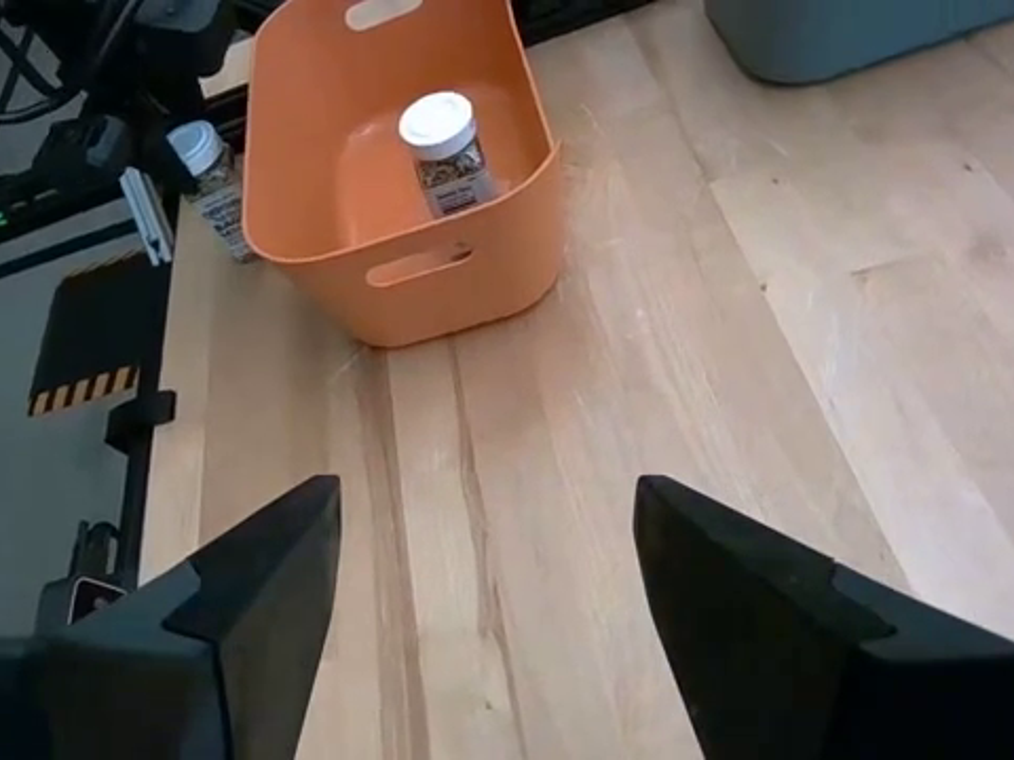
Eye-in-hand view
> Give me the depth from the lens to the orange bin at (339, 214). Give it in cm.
53.5 cm
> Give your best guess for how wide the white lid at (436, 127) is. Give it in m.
0.043 m
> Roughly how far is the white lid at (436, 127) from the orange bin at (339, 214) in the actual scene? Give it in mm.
158 mm
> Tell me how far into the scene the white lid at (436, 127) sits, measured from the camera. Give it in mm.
396 mm
